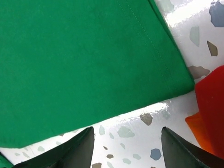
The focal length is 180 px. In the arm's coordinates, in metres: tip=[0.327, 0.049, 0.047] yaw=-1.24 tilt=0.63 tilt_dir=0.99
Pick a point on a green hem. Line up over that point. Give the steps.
Green hem: pixel (163, 47)
Where the gripper would land: (143, 114)
Error right in the picture ≈ 0.017 m
Error up in the picture ≈ 0.064 m
Picture right, in the arm's axes = (cos(yaw), sin(yaw)) = (cos(-1.24), sin(-1.24)) = (0.325, -0.946)
Picture up, in the arm's axes = (-sin(yaw), cos(yaw)) = (0.946, 0.325)
Move = error right * picture right + error up * picture up = 0.017 * (0.325, -0.946) + 0.064 * (0.946, 0.325) = (0.066, 0.005) m
Target = tip + move = (0.327, 0.049) + (0.066, 0.005) = (0.393, 0.054) m
Length of the move = sqrt(0.066^2 + 0.005^2) = 0.066 m
Lined up before moving (within 0.02 m)? 0.066 >= 0.02, so no
